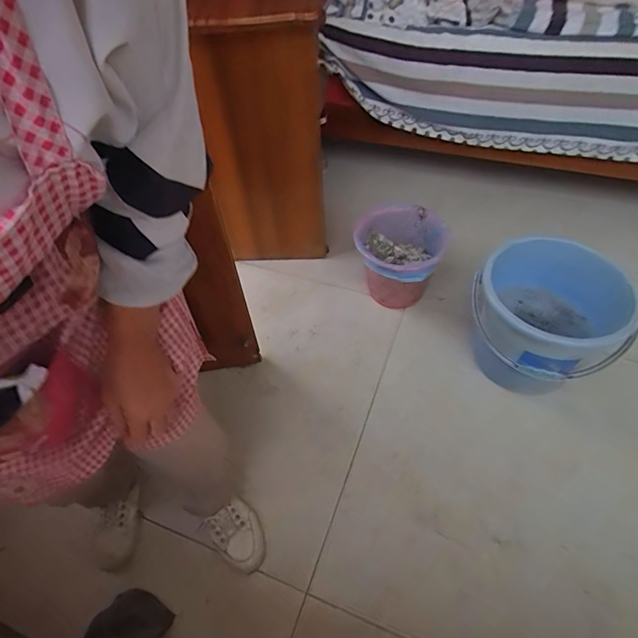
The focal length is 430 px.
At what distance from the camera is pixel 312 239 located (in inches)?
55.96

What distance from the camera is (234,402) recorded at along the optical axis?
112.9 centimetres

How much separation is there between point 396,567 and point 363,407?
14.26 inches

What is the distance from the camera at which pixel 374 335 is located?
4.058 feet

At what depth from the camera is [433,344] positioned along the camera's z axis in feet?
3.87

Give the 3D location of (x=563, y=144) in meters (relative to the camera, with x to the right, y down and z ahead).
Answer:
(0.731, -0.519, 1.273)

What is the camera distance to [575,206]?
153.2 cm

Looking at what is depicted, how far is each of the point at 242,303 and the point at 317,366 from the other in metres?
0.29

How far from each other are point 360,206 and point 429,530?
1.31 meters

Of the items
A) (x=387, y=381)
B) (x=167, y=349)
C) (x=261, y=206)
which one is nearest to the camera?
(x=167, y=349)

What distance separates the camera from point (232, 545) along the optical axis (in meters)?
0.87

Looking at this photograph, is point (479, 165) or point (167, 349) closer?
point (167, 349)

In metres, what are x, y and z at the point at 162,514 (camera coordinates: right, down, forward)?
(-0.351, 0.437, 0.955)

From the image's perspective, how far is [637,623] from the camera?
2.566 ft

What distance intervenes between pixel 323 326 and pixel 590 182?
1033mm

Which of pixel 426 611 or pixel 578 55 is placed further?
pixel 578 55

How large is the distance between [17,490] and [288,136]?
1004mm

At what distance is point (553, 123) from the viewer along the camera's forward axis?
1229mm

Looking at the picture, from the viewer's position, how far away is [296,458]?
40.49 inches

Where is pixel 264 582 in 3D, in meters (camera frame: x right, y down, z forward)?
(-0.111, 0.538, 0.873)

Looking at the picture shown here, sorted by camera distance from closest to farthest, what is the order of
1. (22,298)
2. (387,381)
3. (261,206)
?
(22,298) → (387,381) → (261,206)

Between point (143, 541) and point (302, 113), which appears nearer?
point (143, 541)

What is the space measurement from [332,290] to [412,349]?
322 mm
